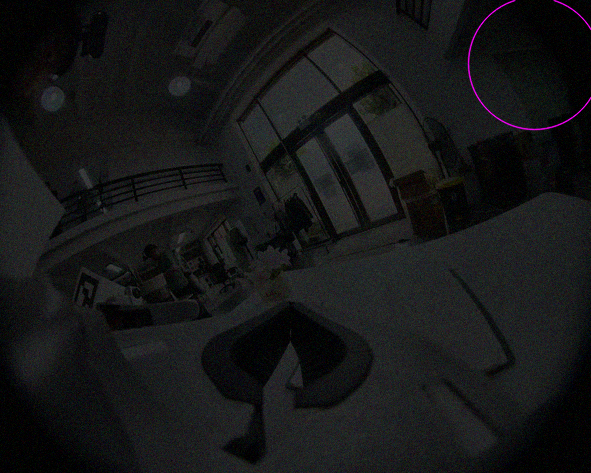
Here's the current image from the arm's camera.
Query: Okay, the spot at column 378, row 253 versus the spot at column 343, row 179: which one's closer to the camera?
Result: The spot at column 378, row 253
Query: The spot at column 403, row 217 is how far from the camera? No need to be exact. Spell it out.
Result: Two hundred twenty-eight centimetres
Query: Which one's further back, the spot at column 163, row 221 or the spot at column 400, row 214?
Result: The spot at column 163, row 221
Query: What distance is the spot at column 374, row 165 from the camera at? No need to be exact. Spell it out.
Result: Two hundred twenty-eight centimetres
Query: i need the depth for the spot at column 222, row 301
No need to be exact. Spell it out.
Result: Three hundred seventy centimetres
